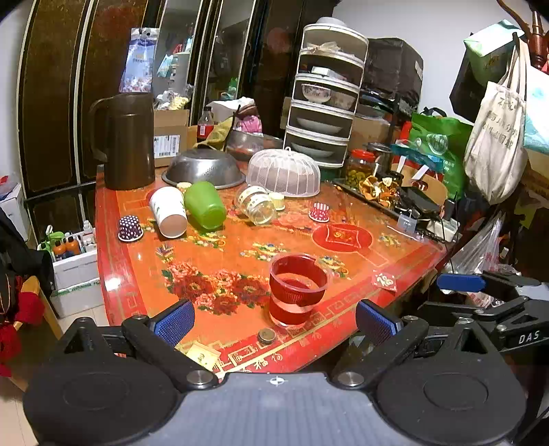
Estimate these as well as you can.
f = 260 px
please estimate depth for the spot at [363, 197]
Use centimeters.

About 72.5 cm.

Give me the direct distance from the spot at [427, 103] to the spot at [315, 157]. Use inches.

35.4 in

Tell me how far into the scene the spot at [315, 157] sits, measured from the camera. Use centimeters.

Looks like 84.0 cm.

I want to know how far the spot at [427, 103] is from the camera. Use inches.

42.7 in or so.

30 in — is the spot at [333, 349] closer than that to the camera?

Yes

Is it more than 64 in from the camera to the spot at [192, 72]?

No

